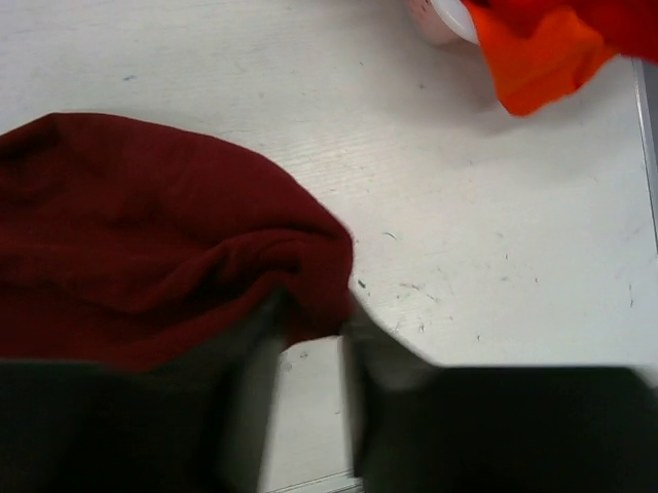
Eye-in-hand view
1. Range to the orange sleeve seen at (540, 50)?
22.5 centimeters.
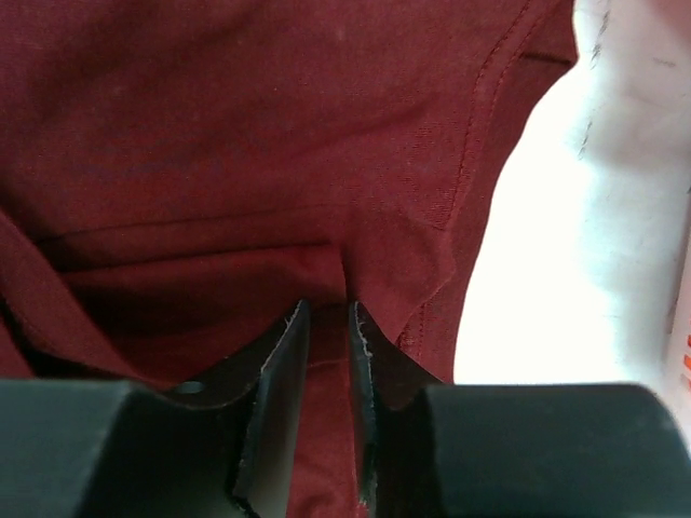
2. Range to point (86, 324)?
12.9 centimeters.
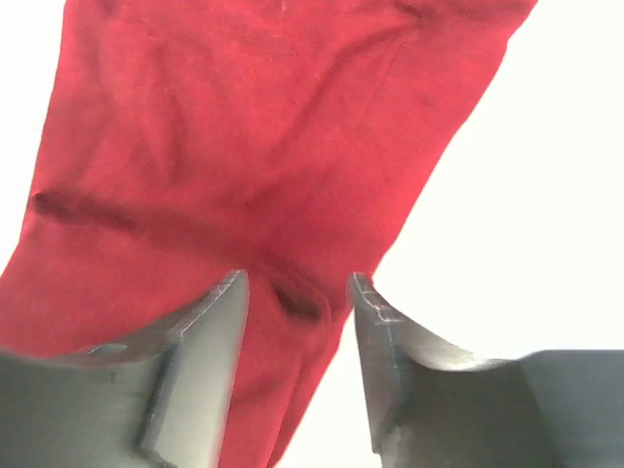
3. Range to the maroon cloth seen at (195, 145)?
23.0 centimeters.
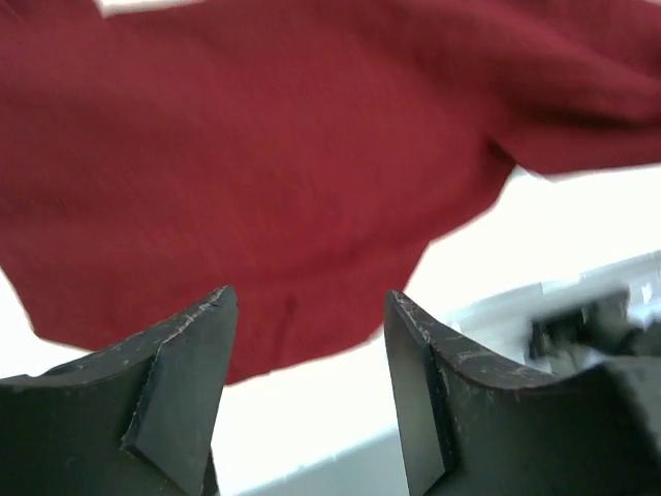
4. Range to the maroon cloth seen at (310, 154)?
30.6 centimeters.
